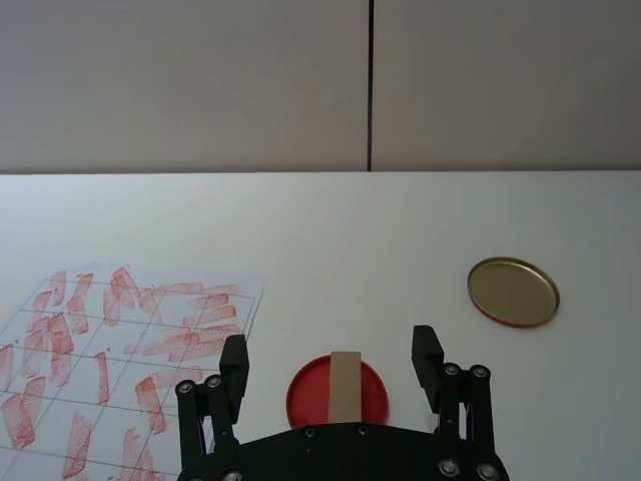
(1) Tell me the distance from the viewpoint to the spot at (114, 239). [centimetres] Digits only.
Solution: 37.6
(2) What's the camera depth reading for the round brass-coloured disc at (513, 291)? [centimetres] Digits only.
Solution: 30.6
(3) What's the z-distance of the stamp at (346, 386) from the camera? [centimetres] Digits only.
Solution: 21.9
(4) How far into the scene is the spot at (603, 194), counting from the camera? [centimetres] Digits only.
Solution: 38.4
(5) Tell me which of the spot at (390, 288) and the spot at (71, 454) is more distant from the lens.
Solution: spot at (390, 288)
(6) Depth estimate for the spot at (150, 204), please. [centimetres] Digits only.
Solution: 40.9
